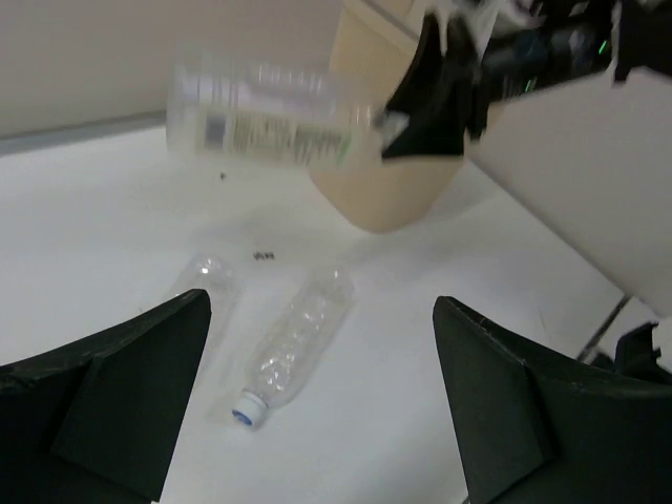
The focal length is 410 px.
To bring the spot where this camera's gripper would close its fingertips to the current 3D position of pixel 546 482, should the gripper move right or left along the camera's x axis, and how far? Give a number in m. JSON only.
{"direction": "right", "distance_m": 0.043}

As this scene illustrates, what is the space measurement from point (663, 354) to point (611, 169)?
1.287 ft

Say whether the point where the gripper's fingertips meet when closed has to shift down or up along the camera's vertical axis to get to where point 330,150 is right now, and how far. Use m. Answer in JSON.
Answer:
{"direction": "up", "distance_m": 0.113}

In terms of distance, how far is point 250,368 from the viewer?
0.471 m

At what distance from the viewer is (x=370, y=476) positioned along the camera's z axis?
1.430 feet

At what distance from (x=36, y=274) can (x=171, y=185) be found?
8.45 inches

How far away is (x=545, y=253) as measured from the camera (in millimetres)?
771

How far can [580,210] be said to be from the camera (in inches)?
30.85

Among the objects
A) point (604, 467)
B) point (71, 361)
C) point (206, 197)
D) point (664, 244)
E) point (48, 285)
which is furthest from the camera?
point (664, 244)

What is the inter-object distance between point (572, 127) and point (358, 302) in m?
0.527

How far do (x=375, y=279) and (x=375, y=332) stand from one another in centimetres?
8.8

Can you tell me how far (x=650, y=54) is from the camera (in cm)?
30.3

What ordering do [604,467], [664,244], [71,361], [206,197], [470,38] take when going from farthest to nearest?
[664,244] > [206,197] > [470,38] > [71,361] > [604,467]

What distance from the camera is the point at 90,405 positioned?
0.261 feet

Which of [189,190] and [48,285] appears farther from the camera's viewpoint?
[189,190]

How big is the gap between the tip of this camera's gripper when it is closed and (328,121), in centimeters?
24.6

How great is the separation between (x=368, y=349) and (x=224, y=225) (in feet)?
0.872

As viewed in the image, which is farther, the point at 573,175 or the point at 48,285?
the point at 573,175

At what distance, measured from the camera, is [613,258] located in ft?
2.518

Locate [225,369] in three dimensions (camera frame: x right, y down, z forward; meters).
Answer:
(-0.124, 0.127, 0.462)

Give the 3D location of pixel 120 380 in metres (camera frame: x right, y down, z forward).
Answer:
(-0.048, 0.027, 0.090)

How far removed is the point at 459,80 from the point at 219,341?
14.52 inches

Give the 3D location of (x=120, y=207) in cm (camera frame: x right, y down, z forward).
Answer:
(-29.3, -6.6, 55.7)

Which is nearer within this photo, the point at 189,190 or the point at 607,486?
the point at 607,486

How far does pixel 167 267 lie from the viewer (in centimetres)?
52.0

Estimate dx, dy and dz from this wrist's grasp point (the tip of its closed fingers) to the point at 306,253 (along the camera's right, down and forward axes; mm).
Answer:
(-37, -20, 452)

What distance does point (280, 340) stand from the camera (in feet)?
1.653
